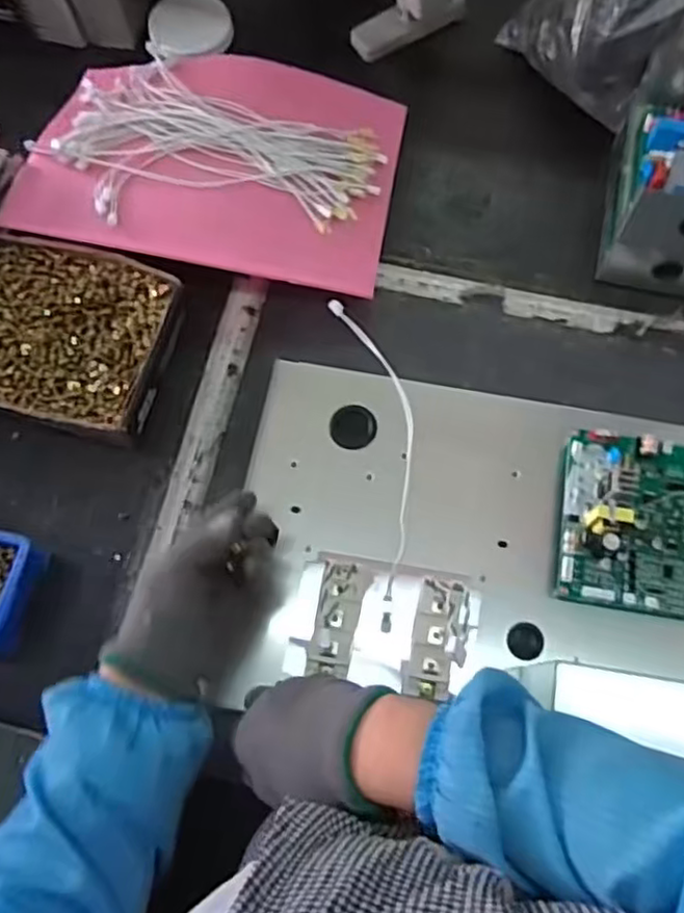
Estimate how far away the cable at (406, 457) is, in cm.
62.0
